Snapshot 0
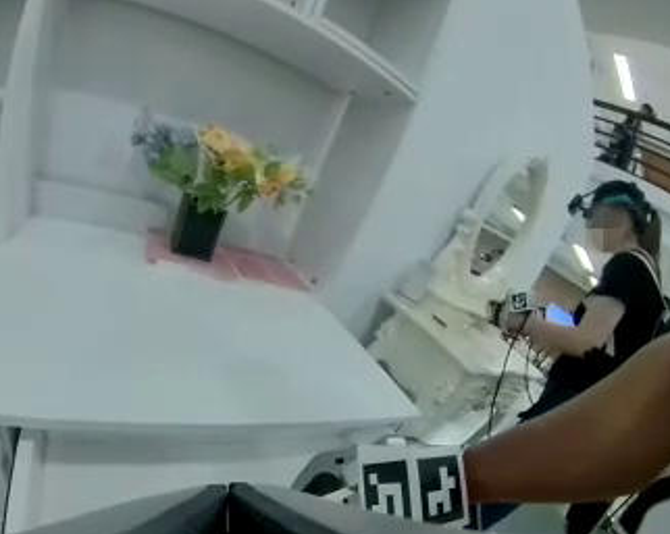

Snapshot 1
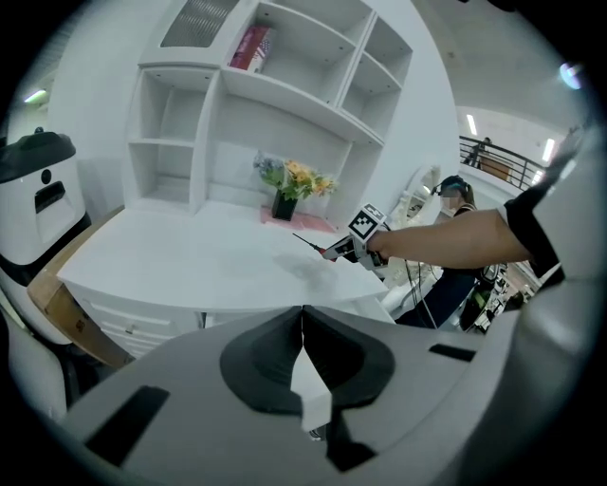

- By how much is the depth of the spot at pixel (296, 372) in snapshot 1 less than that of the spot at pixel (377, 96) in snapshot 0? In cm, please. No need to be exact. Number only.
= 51
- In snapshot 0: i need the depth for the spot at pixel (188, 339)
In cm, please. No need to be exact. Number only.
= 39
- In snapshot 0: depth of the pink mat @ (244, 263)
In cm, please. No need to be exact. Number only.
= 77
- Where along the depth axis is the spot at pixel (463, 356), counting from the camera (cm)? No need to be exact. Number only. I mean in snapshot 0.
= 110
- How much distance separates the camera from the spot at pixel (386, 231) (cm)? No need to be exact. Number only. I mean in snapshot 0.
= 118
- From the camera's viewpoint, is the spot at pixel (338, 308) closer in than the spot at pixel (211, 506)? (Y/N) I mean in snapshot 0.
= N
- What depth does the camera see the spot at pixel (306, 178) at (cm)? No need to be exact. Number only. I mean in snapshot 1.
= 49
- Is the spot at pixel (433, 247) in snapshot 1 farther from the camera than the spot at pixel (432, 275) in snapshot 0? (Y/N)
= N
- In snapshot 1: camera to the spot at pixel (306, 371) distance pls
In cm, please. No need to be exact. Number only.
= 28
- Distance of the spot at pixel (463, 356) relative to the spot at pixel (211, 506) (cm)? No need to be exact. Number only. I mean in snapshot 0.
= 116
